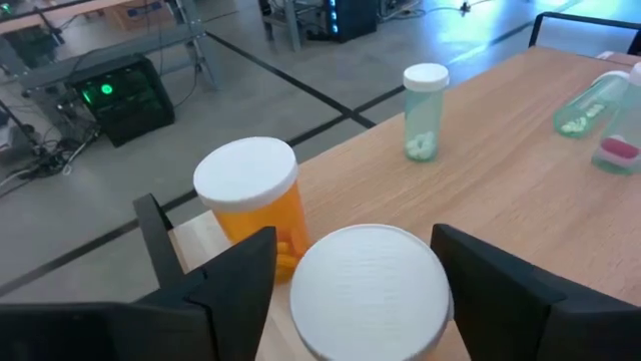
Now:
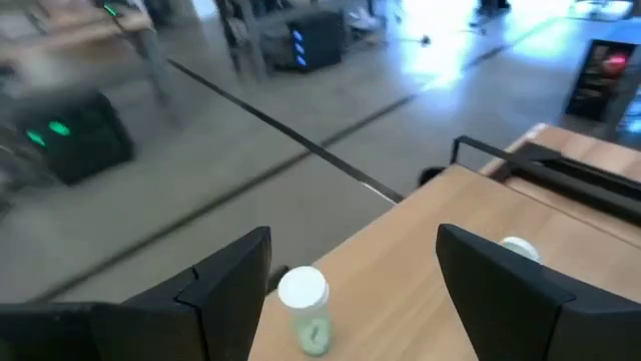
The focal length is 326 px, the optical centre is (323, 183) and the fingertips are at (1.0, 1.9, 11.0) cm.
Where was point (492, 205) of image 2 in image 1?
[573, 72]
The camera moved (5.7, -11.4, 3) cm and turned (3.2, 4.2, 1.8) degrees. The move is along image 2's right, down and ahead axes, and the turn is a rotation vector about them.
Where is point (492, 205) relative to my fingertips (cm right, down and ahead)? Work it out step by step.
Same point in image 1: (573, 72)
Lens distortion: small
Without the rotation = (573, 72) rotated by (-3.2, -4.2, -1.8) degrees = (530, 90)
Shift in y = 90 - 205 = -115 px
Pixels from centre = 90 - 183 = -93 px
Depth = (focal length · move down - pixels from centre · move ahead) / shift = (326 · (-11.4) - (-93) · 3) / (-115) = (-3716.4 - (-279)) / (-115) = -3437.4 / (-115) = 29.9 cm
Right of the camera = (x - centre x) · depth / focal length = (492 - 323) · 29.9 / 326 = 15.5 cm
Down from the camera = (y - centre y) · depth / focal length = (205 - 183) · 29.9 / 326 = 2.0 cm
Offset = (right, down, depth) - fingertips = (15.5, 2.0, 29.9) - (1.0, 1.9, 11.0) = (14.5, 0.1, 18.9) cm
Between the fingers? no
